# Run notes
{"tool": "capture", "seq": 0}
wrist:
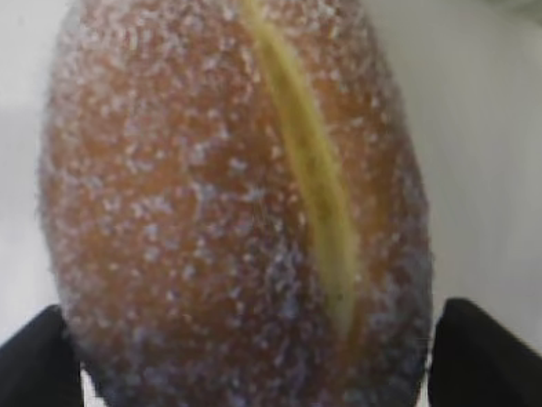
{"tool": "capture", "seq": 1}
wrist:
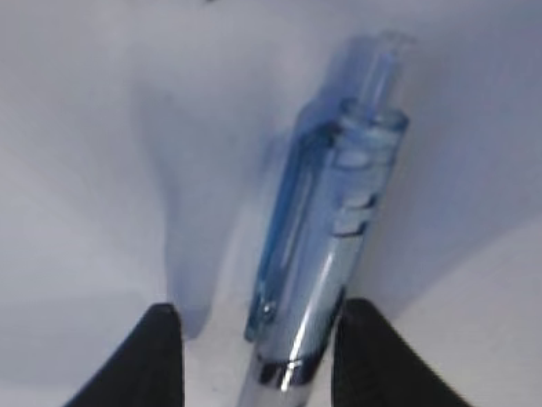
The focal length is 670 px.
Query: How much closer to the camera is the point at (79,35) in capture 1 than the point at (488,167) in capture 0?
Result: 0.044 meters
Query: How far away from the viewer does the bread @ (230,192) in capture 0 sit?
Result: 0.093 meters
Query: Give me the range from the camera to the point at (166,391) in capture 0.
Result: 0.098 meters
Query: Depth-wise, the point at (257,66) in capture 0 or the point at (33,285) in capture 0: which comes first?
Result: the point at (257,66) in capture 0
